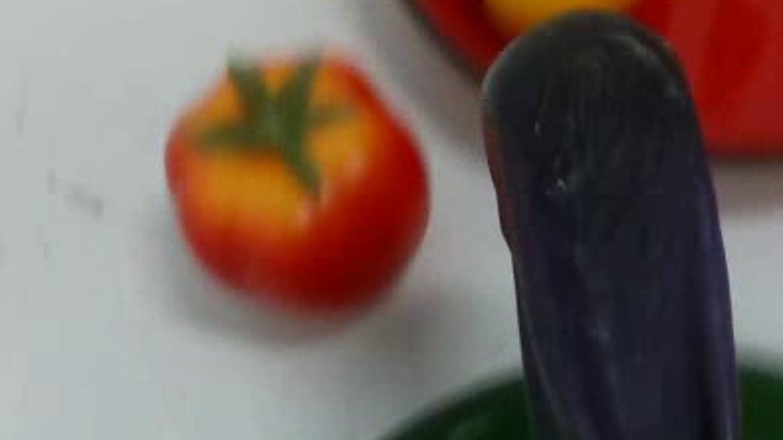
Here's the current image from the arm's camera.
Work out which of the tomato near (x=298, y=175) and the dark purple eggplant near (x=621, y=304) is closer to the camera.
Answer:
the dark purple eggplant
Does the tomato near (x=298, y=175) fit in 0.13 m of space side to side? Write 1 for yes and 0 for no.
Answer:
1
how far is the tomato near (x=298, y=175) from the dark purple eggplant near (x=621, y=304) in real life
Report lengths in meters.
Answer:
0.134 m
